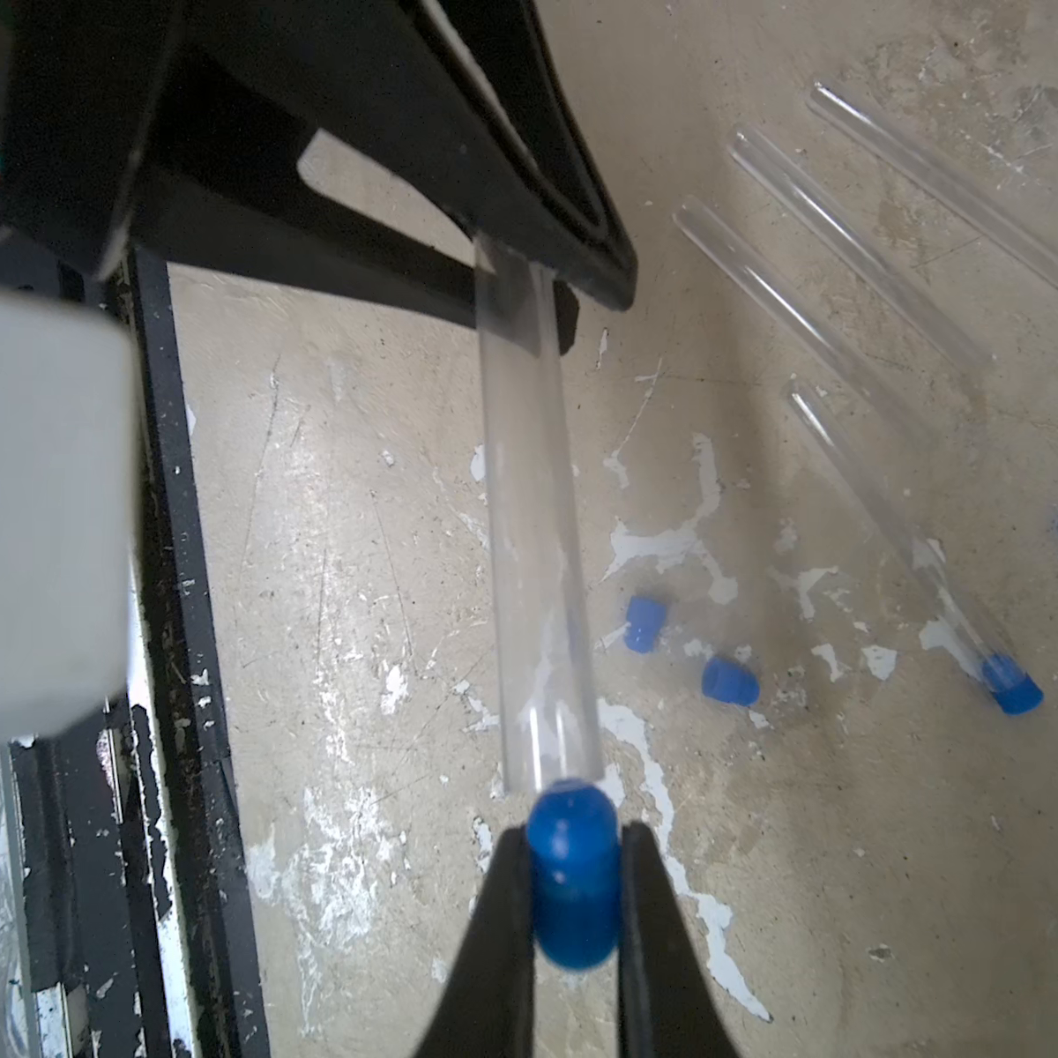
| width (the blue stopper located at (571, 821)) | 1.2 centimetres |
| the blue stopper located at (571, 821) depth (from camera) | 8.5 centimetres |
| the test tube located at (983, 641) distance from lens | 25.7 centimetres |
